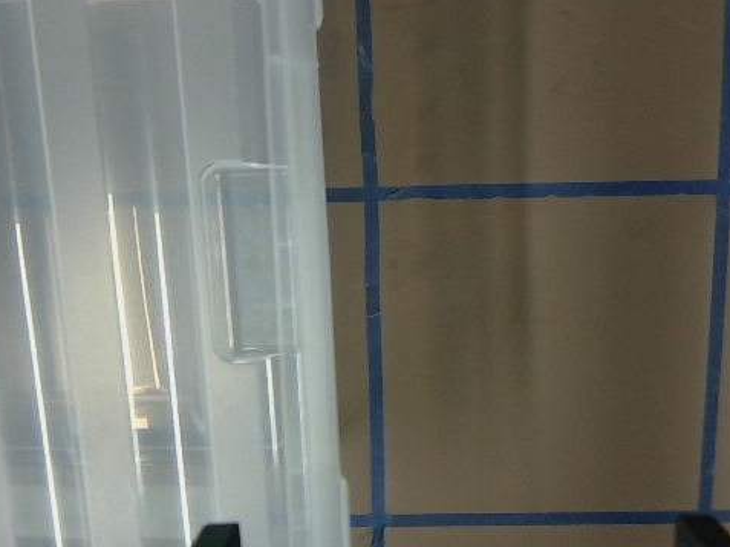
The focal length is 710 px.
**what depth is the spot at pixel (413, 276) at**
48.8 centimetres

**what depth is the spot at pixel (433, 495) at**
51.5 centimetres

**what depth is the spot at pixel (703, 469) at**
49.8 centimetres

**what depth is the spot at pixel (430, 209) at**
47.9 centimetres

**what depth is the spot at pixel (652, 45) at**
45.2 centimetres

**what depth is the spot at pixel (697, 117) at**
45.8 centimetres

